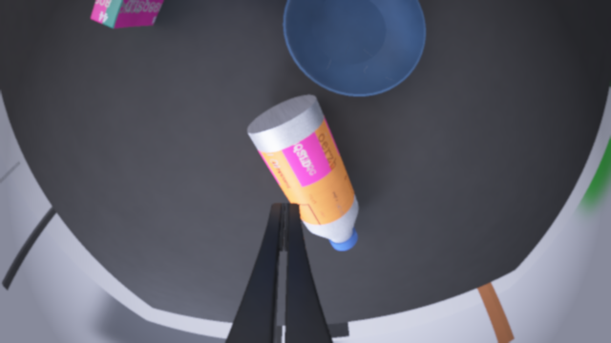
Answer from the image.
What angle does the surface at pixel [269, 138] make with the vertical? 73 degrees
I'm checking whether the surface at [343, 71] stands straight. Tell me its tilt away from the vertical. 51 degrees
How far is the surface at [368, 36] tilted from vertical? 90 degrees
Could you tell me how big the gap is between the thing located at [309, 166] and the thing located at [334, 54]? 0.4 inches
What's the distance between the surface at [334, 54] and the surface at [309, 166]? 3.4 inches
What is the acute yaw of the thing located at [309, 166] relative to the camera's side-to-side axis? 67 degrees
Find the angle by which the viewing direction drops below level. 55 degrees
